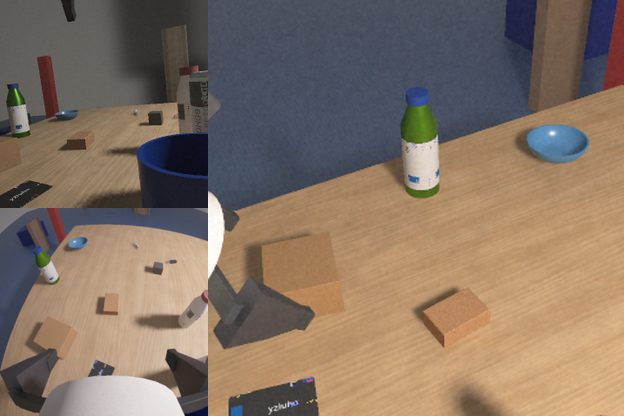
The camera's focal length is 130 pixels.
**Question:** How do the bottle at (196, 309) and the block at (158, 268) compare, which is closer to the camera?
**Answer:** bottle

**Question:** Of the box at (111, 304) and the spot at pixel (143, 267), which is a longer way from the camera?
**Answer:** spot at pixel (143, 267)

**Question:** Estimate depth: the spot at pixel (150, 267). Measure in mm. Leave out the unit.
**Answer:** 457

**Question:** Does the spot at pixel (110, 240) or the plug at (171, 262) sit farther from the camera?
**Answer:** spot at pixel (110, 240)

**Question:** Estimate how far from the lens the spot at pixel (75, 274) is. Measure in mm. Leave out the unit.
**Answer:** 477

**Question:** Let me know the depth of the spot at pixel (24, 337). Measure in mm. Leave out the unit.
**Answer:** 376

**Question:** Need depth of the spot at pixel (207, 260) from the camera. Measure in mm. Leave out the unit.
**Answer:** 463

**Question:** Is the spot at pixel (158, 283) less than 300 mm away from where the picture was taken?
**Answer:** nope

